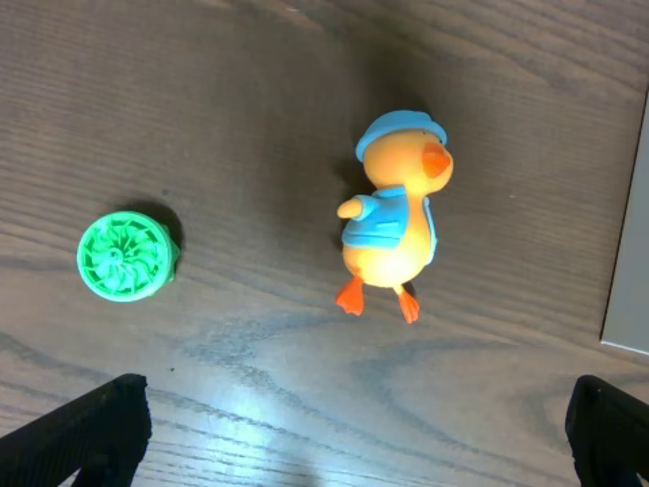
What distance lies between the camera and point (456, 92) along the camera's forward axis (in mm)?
295

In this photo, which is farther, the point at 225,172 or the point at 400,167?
the point at 225,172

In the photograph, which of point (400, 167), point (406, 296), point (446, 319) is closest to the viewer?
point (400, 167)

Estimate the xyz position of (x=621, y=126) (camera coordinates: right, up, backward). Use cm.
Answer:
(21.2, 8.4, -29.8)

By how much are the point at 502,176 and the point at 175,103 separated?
22.2 centimetres

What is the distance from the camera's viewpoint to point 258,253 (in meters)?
0.285

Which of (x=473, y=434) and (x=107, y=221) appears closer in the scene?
(x=107, y=221)

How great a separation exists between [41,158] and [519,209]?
312 millimetres

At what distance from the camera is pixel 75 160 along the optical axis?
0.932 feet

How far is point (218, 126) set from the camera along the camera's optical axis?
11.35 inches

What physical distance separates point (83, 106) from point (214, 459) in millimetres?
237

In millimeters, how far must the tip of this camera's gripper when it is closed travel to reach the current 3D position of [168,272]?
194

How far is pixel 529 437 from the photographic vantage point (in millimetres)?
284

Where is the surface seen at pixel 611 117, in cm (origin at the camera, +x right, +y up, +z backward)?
(20.5, 9.0, -29.9)

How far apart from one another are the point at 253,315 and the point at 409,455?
0.444 feet

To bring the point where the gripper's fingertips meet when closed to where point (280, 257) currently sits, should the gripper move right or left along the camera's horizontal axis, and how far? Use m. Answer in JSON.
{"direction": "left", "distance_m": 0.033}

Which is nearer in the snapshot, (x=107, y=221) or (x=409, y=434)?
(x=107, y=221)

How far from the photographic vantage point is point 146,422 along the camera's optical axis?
0.329 feet

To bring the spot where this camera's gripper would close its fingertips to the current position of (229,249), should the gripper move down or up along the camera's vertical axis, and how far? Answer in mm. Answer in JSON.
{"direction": "up", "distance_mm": 30}

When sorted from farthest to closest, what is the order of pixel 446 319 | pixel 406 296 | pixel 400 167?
pixel 446 319 → pixel 406 296 → pixel 400 167

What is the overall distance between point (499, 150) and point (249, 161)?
0.169 metres

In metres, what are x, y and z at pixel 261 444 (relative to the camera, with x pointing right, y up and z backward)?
(-0.039, -0.127, -0.279)

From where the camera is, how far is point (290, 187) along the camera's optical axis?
0.944 ft

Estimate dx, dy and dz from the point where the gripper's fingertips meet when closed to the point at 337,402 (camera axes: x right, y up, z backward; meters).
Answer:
(0.003, -0.068, -0.186)

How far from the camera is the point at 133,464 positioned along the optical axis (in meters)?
0.094

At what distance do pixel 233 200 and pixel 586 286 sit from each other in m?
0.246

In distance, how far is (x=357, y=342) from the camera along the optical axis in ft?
0.932
